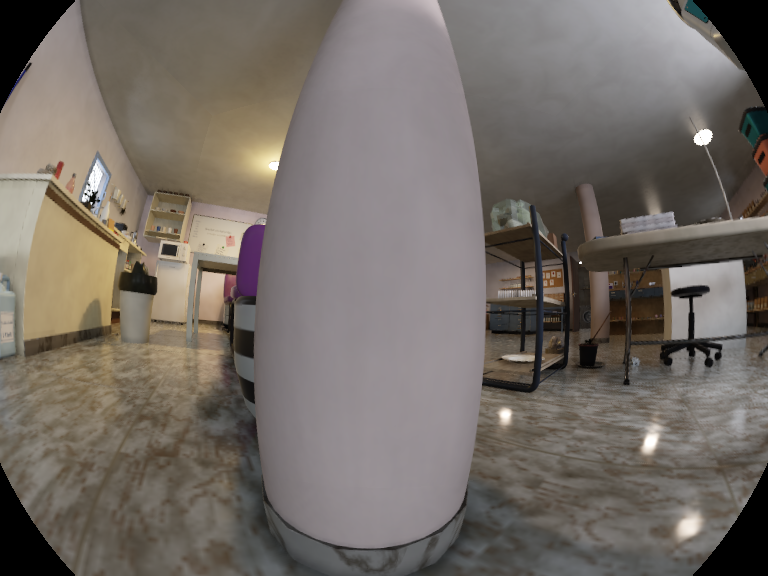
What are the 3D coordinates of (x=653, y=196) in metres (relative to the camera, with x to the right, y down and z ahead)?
(4.648, -1.578, 2.382)

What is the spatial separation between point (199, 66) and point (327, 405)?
2378mm

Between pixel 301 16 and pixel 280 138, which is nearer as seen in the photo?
pixel 301 16

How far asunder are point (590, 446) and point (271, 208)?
79.3 cm

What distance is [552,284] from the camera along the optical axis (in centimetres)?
666.5

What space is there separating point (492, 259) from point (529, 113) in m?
6.744

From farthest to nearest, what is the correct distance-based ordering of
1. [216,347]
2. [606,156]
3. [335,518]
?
[606,156]
[216,347]
[335,518]

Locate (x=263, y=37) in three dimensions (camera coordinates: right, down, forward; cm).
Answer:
(-80.2, -166.7, 95.8)

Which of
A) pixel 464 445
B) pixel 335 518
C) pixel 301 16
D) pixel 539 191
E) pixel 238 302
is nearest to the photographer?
pixel 335 518

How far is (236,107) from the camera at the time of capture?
1.618m

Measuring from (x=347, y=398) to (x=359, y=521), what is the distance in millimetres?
133

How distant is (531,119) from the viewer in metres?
1.784

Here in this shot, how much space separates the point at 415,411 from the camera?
18.7cm

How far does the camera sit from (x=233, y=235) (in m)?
4.005

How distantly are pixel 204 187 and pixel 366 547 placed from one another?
4.438 m

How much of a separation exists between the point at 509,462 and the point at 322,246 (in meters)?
0.563

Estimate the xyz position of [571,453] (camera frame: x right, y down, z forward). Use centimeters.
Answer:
(43.1, 38.0, 38.3)

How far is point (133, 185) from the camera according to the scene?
2.230 metres

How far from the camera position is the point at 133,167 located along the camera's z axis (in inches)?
79.78

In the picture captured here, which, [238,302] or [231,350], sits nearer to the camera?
[238,302]

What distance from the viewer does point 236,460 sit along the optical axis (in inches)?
14.53

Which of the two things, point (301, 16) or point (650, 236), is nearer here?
point (650, 236)

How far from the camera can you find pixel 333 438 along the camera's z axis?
17.8cm
